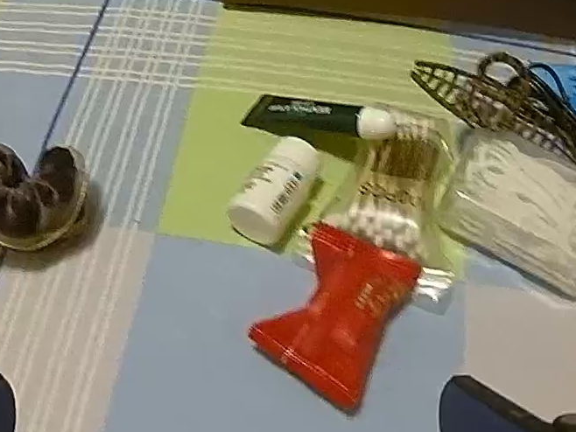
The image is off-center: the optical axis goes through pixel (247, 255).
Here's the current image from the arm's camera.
> I need the 3D location of the red packet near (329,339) in the camera's coordinate frame (x right, y down, z forward). What is it in centimetres?
[4.0, 4.6, 25.6]
> position of the small white bottle wrt camera, x right, y down, z forward, units centimetres?
[2.1, -1.6, 29.2]
